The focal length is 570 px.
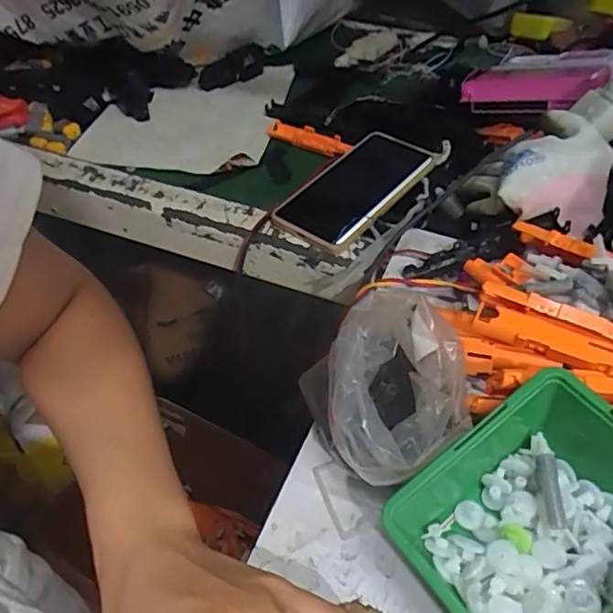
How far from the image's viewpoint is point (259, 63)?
0.737 metres

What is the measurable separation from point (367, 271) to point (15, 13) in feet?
1.684

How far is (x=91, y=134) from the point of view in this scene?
0.624 metres

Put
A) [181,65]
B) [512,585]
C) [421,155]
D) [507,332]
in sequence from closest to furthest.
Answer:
1. [512,585]
2. [507,332]
3. [421,155]
4. [181,65]

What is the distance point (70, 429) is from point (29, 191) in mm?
137

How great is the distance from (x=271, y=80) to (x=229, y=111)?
0.084 meters

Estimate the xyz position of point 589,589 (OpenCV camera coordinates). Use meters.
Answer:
(0.133, 0.133, 0.270)

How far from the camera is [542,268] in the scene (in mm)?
378

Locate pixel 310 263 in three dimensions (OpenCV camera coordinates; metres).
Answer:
(0.004, -0.037, 0.493)

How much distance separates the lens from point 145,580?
249mm

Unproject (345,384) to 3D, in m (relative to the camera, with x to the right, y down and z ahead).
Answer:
(0.021, 0.042, 0.310)

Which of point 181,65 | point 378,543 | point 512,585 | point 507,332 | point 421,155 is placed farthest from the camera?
point 181,65

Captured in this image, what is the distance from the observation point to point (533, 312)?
345 millimetres

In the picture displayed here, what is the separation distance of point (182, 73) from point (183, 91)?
20 mm

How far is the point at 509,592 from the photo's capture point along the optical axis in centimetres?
27.6

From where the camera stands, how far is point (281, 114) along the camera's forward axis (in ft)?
2.175

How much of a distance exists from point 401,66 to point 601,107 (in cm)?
34.4

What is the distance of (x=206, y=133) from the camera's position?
2.087 ft

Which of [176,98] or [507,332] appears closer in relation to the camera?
[507,332]

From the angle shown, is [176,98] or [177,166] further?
[176,98]

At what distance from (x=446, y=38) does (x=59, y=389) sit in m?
0.719

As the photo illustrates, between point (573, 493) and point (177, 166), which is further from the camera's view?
point (177, 166)

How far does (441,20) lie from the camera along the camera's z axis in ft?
2.661
